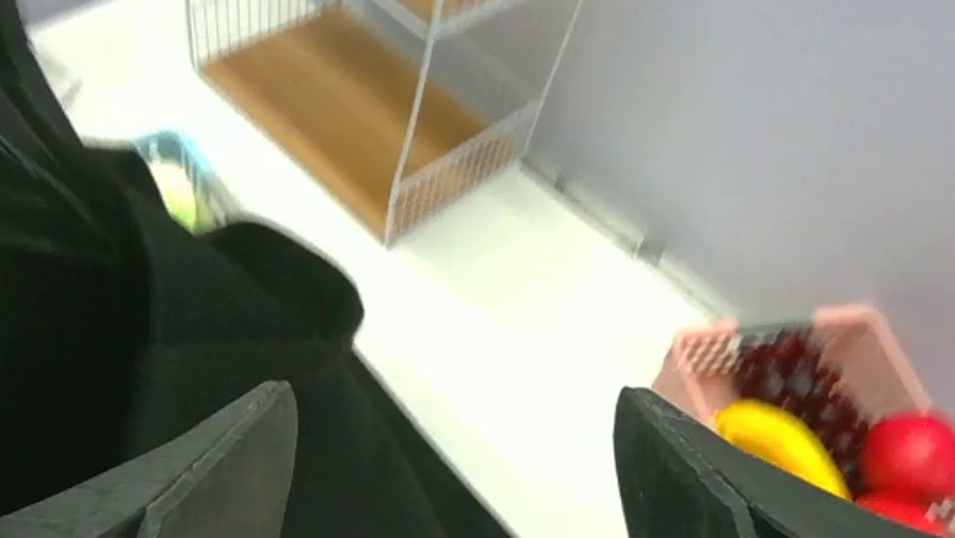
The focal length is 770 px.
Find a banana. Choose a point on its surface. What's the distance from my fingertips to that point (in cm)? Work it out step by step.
Where the fingertips would meet: pixel (452, 404), depth ≈ 14.9 cm
Banana: pixel (781, 439), depth ≈ 61.7 cm
Ahead = object depth − fingertip depth = 61.7 − 14.9 = 46.8 cm
Right of the fingertips ≈ 25.5 cm
Down from the fingertips ≈ 8.6 cm
Distance = √(ahead² + right² + down²) = √(46.8² + 25.5² + 8.6²) = 54.0 cm
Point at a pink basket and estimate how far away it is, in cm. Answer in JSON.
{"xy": [716, 361], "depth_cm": 68.3}
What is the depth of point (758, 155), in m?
0.675
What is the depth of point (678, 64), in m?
0.678
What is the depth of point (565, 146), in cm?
82.8
